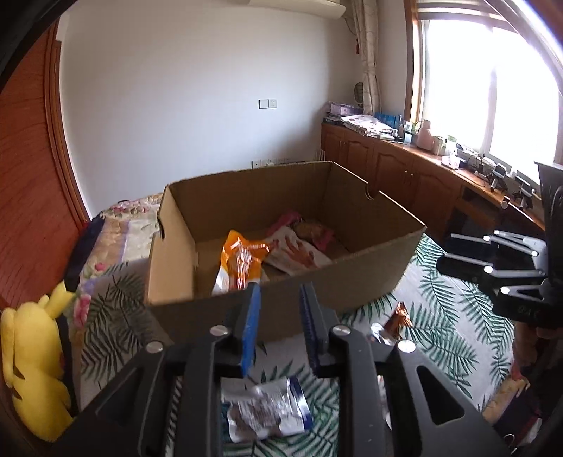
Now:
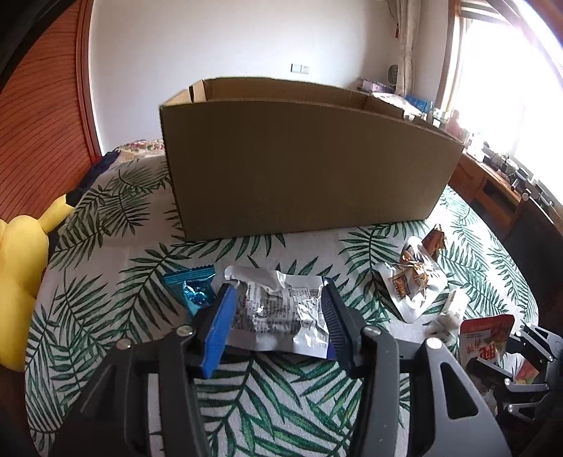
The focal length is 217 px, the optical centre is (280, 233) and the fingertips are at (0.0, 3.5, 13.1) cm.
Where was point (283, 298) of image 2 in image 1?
[264, 407]
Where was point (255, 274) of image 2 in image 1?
[241, 395]
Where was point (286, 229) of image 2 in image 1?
[266, 340]
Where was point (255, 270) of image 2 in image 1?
[241, 392]
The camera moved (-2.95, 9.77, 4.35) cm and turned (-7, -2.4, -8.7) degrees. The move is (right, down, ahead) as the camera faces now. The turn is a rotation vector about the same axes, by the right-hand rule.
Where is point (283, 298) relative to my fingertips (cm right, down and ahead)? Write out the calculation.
In image 1: (264, 407)
Lens distortion: too large to triangulate
Estimated depth ≈ 13.4 cm
Right of the camera ≈ 0.2 cm
Down from the camera ≈ 4.2 cm
From the fingertips = (right, down, depth) - fingertips = (0.2, 4.2, 13.4) - (0.0, 3.5, 13.1) = (0.2, 0.7, 0.3) cm
If I closed now, would that point be between the fingertips? yes
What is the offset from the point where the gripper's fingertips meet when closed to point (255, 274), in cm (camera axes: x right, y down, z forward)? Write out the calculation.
In image 1: (241, 395)
Lens distortion: too large to triangulate
Estimated depth ≈ 14.6 cm
Right of the camera = (x - centre x) · depth / focal length = (255 - 280) · 14.6 / 217 = -1.7 cm
Down from the camera = (y - centre y) · depth / focal length = (274 - 233) · 14.6 / 217 = 2.8 cm
From the fingertips = (right, down, depth) - fingertips = (-1.7, 2.8, 14.6) - (0.0, 3.5, 13.1) = (-1.7, -0.7, 1.5) cm
If I closed now, would that point be between the fingertips? no
